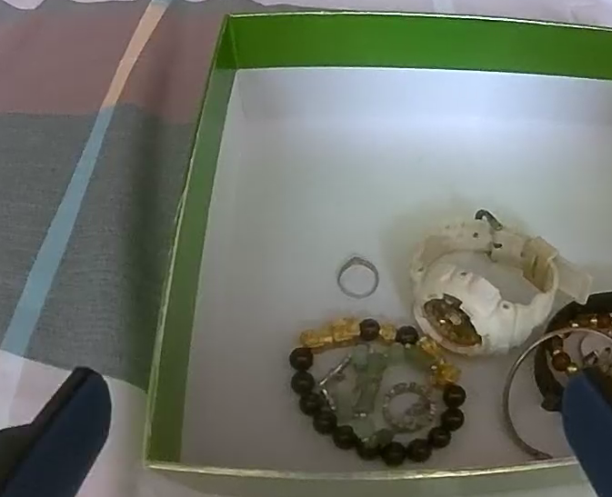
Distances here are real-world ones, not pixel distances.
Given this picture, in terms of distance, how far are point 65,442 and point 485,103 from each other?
27.4 cm

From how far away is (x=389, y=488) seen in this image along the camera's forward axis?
0.541 ft

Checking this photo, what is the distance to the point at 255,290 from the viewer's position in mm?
258

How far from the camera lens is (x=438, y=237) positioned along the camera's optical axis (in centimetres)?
24.7

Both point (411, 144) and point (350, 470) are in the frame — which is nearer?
point (350, 470)

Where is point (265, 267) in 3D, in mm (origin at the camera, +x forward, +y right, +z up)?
(263, -19, -9)

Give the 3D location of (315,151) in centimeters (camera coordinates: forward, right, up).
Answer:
(29.9, 0.5, 5.2)

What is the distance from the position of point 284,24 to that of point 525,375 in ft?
0.648

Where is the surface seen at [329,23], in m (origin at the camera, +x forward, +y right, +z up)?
(0.252, 0.011, 0.108)

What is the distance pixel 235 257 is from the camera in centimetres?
26.7

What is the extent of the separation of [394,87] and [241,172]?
0.304 ft

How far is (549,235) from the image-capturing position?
0.865ft

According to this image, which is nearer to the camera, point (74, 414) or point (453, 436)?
point (74, 414)

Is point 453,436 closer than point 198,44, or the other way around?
point 453,436

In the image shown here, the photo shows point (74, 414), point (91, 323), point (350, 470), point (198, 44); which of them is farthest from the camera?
point (198, 44)

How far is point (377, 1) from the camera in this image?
37.3cm

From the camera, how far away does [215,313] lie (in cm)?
25.2

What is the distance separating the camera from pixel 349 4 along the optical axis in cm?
37.2

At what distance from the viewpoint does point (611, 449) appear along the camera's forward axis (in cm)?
8.2

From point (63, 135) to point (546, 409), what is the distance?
30.2cm

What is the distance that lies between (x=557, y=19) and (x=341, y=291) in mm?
272

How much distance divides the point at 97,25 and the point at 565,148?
0.331 metres

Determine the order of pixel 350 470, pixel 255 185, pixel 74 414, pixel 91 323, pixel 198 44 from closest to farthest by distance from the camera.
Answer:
pixel 74 414 < pixel 350 470 < pixel 91 323 < pixel 255 185 < pixel 198 44
